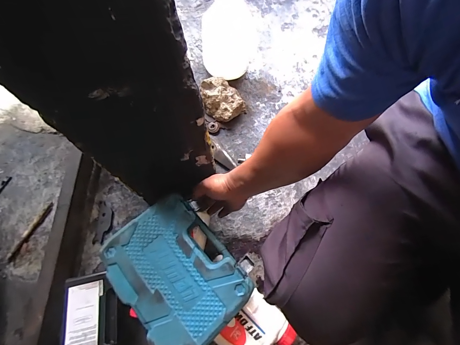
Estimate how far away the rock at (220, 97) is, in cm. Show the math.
Endpoints: (208, 78), (232, 119)
Physical span ≈ 14.6 cm
Span in the image = √((232 - 208)² + (119 - 78)²) = 48 px
Focal length ≈ 250 px
Depth = focal length × physical span / span in the image = 250 × 14.6 / 48 = 76.0 cm
